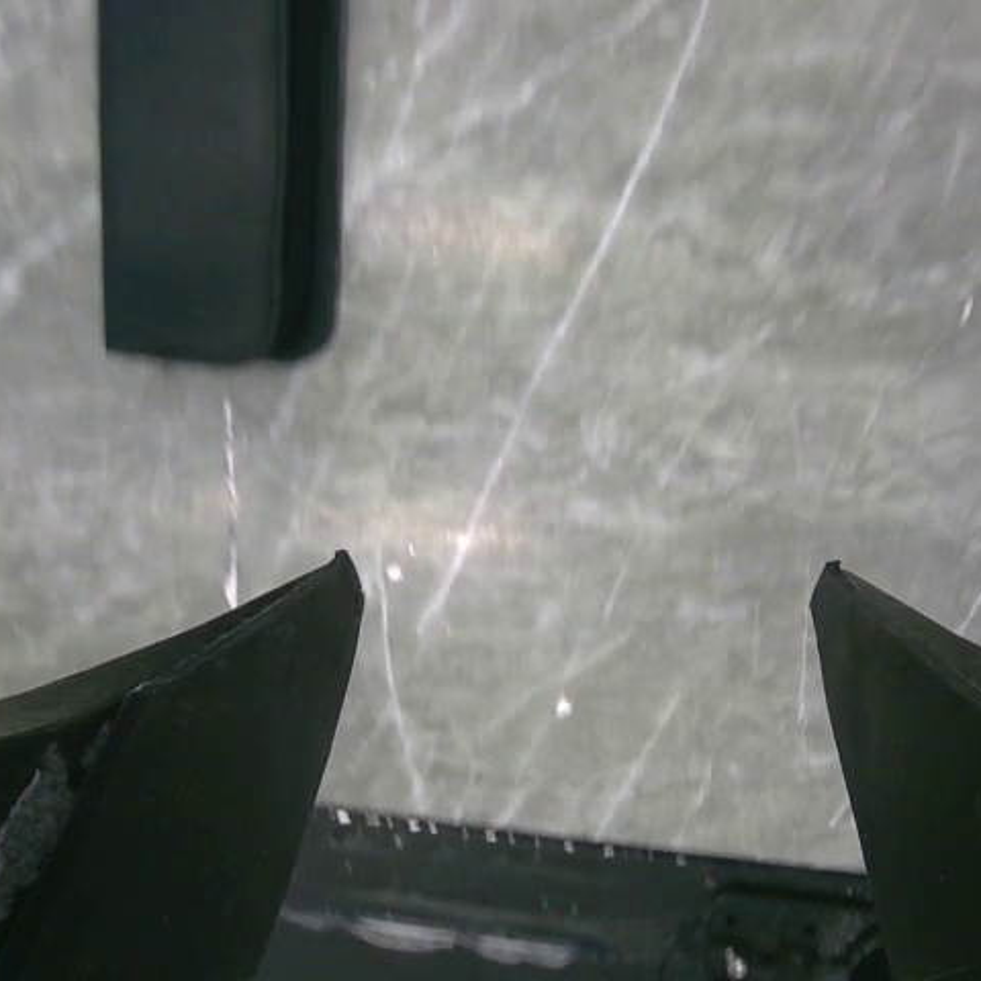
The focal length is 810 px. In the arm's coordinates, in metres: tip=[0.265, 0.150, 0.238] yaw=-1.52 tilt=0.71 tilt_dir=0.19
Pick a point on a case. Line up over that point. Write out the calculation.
Case: pixel (219, 174)
Spot straight below the gripper: (660, 441)
Offset right in the image ≈ -0.190 m
Offset up in the image ≈ 0.117 m
Image right, in the arm's axes = (cos(yaw), sin(yaw)) = (cos(-1.52), sin(-1.52)) = (0.051, -0.999)
Image up, in the arm's axes = (-sin(yaw), cos(yaw)) = (0.999, 0.051)
Move = offset right × image right + offset up × image up = -0.190 × (0.051, -0.999) + 0.117 × (0.999, 0.051) = (0.107, 0.196) m
New position = tip + move = (0.265, 0.150) + (0.107, 0.196) = (0.372, 0.346) m
Length of the move = √(0.107² + 0.196²) = 0.223 m
Lined up before moving (within 0.02 m)? 0.223 ≥ 0.02, so no
